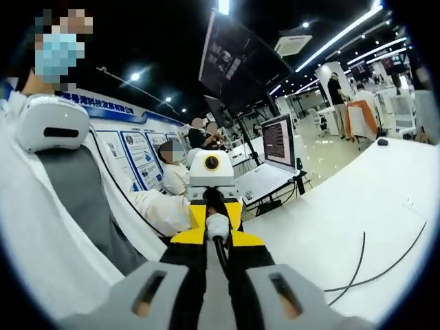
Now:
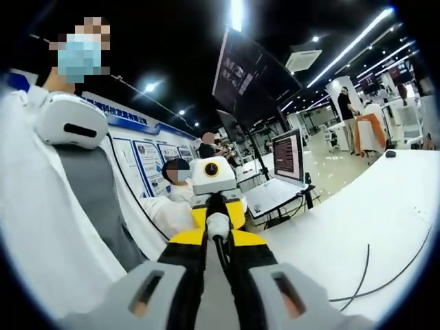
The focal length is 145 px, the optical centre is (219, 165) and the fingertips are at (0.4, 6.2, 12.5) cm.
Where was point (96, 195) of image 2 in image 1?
[83, 197]
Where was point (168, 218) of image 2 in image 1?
[160, 213]
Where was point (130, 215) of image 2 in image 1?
[120, 212]
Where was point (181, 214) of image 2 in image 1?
[173, 208]
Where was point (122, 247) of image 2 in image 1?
[117, 247]
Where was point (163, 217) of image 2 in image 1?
[154, 212]
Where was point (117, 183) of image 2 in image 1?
[104, 181]
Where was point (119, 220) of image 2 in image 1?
[110, 219]
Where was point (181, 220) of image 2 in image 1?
[173, 213]
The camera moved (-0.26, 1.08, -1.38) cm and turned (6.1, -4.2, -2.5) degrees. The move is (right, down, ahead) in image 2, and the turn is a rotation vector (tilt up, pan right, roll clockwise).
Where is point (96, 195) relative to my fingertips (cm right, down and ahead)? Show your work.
Same point in image 1: (83, 197)
Lens distortion: too large to triangulate
Estimated depth ≈ 17.5 cm
Right of the camera ≈ -20.8 cm
Down from the camera ≈ 5.2 cm
Offset = (right, down, depth) − fingertips = (-20.8, 5.2, 17.5) − (0.4, 6.2, 12.5) = (-21.2, -1.0, 5.0) cm
Between the fingers? no
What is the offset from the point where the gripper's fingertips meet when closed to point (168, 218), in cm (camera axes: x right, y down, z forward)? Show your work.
Same point in image 1: (160, 213)
Lens distortion: small
Without the rotation = (160, 213) rotated by (-6.1, 4.2, 2.5) degrees = (168, 227)
Disparity in y = 227 − 218 = 9 px, too small to triangulate
Estimated depth ≈ 32.5 cm
Right of the camera ≈ -12.6 cm
Down from the camera ≈ 13.3 cm
Offset = (right, down, depth) − fingertips = (-12.6, 13.3, 32.5) − (0.4, 6.2, 12.5) = (-13.0, 7.1, 20.0) cm
Between the fingers? no
